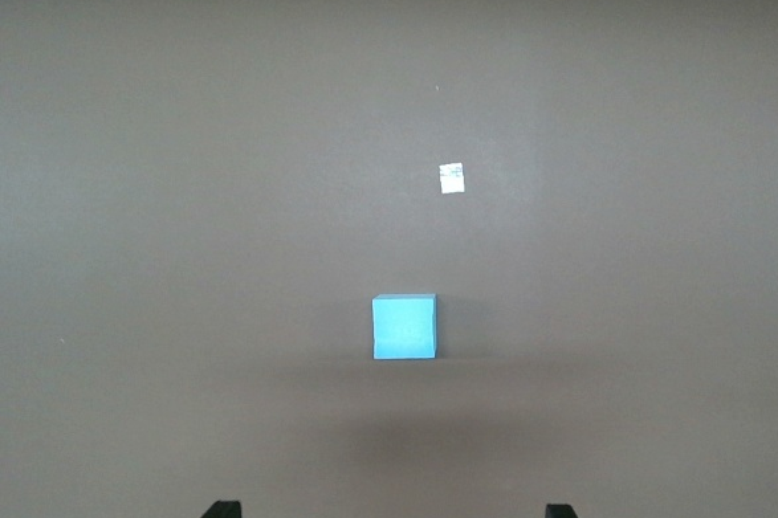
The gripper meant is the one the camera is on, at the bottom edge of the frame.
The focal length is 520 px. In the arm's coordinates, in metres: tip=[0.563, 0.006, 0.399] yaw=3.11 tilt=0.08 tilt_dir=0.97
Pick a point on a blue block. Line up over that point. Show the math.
Blue block: pixel (404, 317)
Where the gripper would land: (432, 329)
Gap right in the picture ≈ -0.026 m
Gap up in the picture ≈ 0.012 m
Picture right, in the arm's axes = (cos(yaw), sin(yaw)) = (cos(3.11), sin(3.11)) = (-1.000, 0.032)
Picture up, in the arm's axes = (-sin(yaw), cos(yaw)) = (-0.032, -1.000)
Move = gap right × picture right + gap up × picture up = -0.026 × (-1.000, 0.032) + 0.012 × (-0.032, -1.000) = (0.026, -0.013) m
New position = tip + move = (0.563, 0.006) + (0.026, -0.013) = (0.589, -0.007) m
Length of the move = √(0.026² + (-0.013)²) = 0.029 m
Lined up already (within 0.02 m)? 0.029 ≥ 0.02, so no
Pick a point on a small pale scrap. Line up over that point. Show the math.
Small pale scrap: pixel (452, 178)
Where the gripper would land: (432, 329)
Gap right in the picture ≈ 0.022 m
Gap up in the picture ≈ 0.151 m
Picture right, in the arm's axes = (cos(yaw), sin(yaw)) = (cos(3.11), sin(3.11)) = (-1.000, 0.032)
Picture up, in the arm's axes = (-sin(yaw), cos(yaw)) = (-0.032, -1.000)
Move = gap right × picture right + gap up × picture up = 0.022 × (-1.000, 0.032) + 0.151 × (-0.032, -1.000) = (-0.027, -0.150) m
New position = tip + move = (0.563, 0.006) + (-0.027, -0.150) = (0.536, -0.144) m
Length of the move = √((-0.027)² + (-0.150)²) = 0.152 m
Lined up already (within 0.02 m)? 0.152 ≥ 0.02, so no
